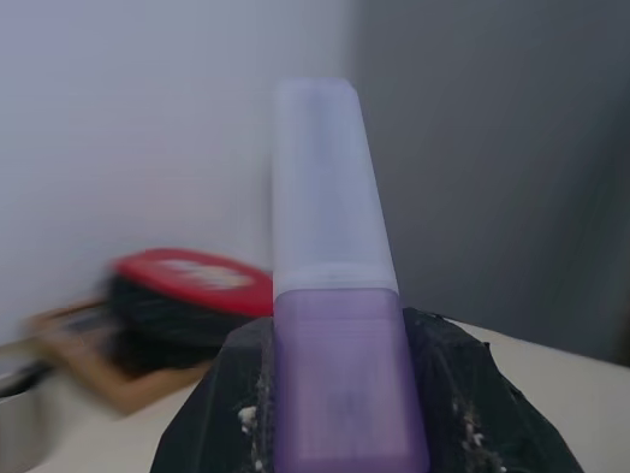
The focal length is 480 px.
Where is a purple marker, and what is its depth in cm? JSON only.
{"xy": [349, 420], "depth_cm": 8.2}
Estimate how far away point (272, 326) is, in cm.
9.3
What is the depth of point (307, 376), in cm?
8.7
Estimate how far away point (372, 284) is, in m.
0.099
